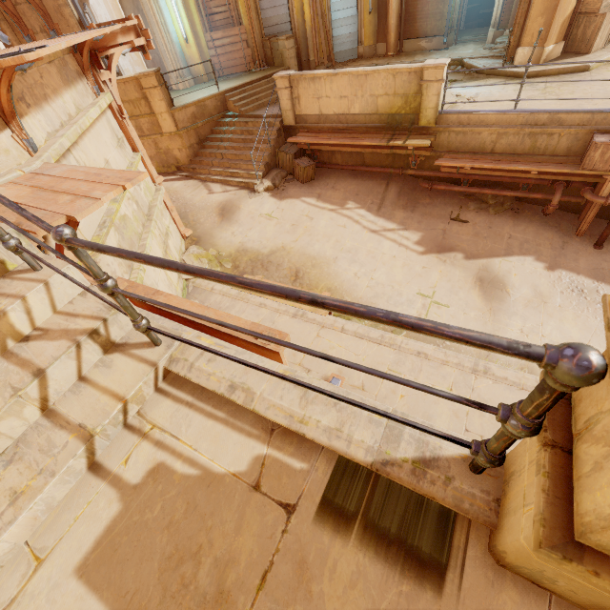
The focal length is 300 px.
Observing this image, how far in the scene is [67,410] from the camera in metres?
1.97

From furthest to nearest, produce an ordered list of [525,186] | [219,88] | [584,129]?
[219,88]
[525,186]
[584,129]

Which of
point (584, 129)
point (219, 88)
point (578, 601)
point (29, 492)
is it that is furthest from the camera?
point (219, 88)

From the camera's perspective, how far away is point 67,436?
1844 mm

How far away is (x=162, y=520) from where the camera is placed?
1.59m

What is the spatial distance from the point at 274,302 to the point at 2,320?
18.0ft

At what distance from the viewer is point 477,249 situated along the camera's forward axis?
28.9 ft

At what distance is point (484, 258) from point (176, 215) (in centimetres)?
906

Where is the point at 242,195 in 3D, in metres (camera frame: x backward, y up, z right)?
(-10.75, 3.85, -2.20)

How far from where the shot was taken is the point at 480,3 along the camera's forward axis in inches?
672

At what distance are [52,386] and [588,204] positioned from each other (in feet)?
38.8

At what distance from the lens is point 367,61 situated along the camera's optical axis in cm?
1373

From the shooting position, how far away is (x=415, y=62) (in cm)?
1235

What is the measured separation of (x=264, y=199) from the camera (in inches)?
416

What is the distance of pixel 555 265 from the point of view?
8.24 m

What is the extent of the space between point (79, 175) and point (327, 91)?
8867 mm

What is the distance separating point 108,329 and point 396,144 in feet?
30.9

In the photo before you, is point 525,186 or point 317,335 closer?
point 317,335

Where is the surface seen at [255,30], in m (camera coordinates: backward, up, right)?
(-12.89, 11.62, -2.07)

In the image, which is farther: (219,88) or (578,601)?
(219,88)

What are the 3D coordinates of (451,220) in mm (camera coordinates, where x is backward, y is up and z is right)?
(-9500, 2627, 4557)

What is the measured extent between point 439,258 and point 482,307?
6.08 feet

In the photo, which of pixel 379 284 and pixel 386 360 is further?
pixel 379 284
